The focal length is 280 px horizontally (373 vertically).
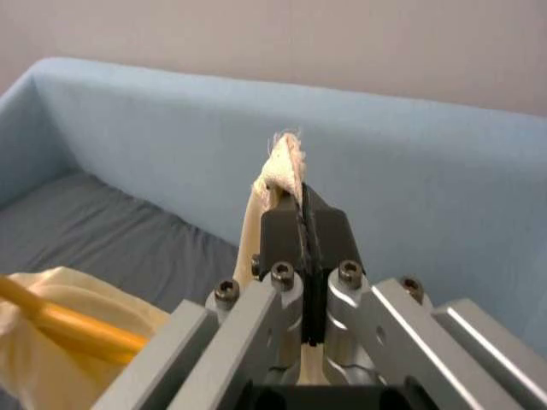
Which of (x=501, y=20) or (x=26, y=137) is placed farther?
(x=26, y=137)

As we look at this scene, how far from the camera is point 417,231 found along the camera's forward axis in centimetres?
58.3

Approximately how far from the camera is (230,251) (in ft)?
2.76

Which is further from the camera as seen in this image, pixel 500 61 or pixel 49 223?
pixel 49 223

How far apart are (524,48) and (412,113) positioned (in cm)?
18.3

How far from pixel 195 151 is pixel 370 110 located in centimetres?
49.4

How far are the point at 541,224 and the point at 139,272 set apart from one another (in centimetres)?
89.8

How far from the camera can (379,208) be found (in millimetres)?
608

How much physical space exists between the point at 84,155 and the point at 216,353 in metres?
1.33

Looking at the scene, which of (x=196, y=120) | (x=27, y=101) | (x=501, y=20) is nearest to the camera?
(x=501, y=20)

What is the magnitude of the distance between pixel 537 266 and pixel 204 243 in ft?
2.54

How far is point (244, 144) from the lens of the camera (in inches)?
28.58

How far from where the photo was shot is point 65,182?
3.699ft

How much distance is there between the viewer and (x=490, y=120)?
1.607ft

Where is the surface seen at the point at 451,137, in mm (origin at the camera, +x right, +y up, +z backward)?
(335, 93, -507)

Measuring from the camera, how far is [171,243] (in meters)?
0.86

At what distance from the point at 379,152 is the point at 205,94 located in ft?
1.52

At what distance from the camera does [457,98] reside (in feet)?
1.81

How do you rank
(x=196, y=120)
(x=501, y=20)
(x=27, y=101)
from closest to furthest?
(x=501, y=20)
(x=196, y=120)
(x=27, y=101)

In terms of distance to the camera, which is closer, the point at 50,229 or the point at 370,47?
the point at 370,47

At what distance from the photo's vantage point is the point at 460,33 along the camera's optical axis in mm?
508

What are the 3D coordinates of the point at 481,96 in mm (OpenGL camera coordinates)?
(409, 158, -530)

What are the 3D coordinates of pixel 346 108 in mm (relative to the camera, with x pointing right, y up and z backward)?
(167, 160, -605)
